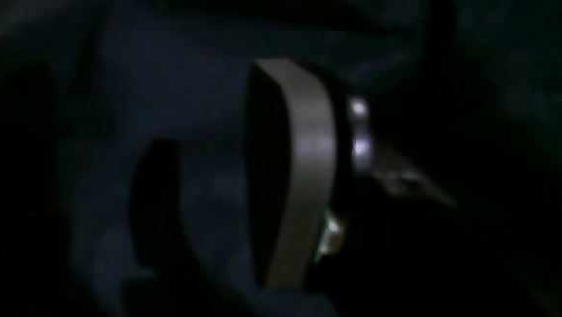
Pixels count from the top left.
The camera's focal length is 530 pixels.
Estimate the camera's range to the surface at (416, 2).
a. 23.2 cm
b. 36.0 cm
a. 23.2 cm
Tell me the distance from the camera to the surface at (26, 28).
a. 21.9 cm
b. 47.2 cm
a. 21.9 cm
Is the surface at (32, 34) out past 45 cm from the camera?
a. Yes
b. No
b. No
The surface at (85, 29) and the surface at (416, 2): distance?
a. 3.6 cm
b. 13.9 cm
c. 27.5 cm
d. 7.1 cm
b. 13.9 cm
